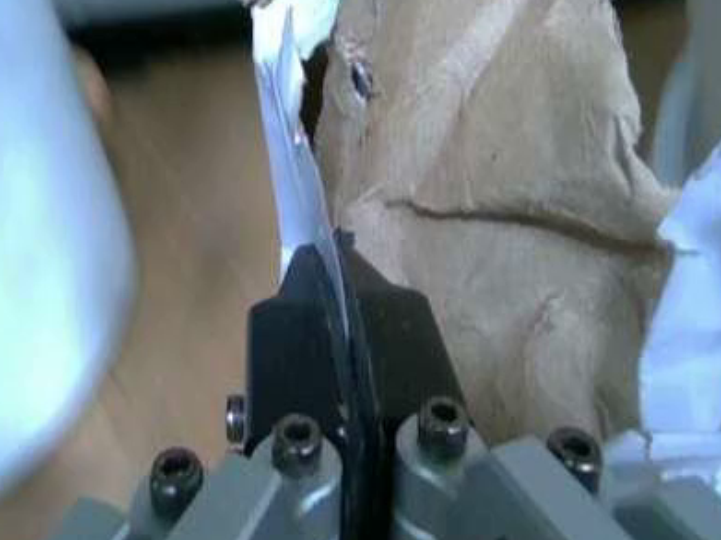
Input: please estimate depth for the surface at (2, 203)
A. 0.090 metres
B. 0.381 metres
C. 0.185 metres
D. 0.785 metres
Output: B
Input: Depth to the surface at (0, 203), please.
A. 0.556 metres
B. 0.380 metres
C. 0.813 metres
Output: B
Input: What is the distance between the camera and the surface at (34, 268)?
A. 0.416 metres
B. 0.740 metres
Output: A
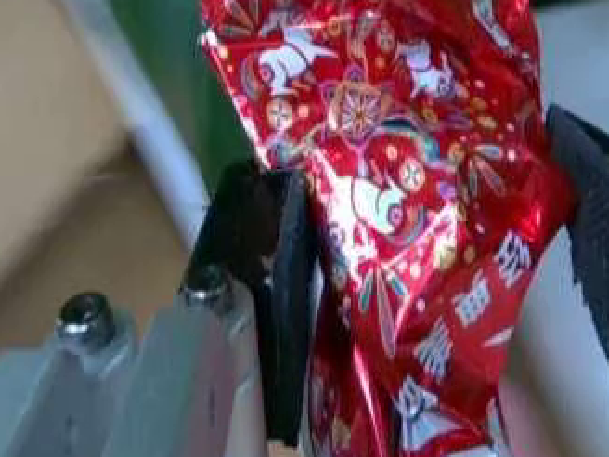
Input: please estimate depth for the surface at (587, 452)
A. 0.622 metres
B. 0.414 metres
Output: A
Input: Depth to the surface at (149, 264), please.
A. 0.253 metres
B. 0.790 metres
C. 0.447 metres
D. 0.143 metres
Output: B
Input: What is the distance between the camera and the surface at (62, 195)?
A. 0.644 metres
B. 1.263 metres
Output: A
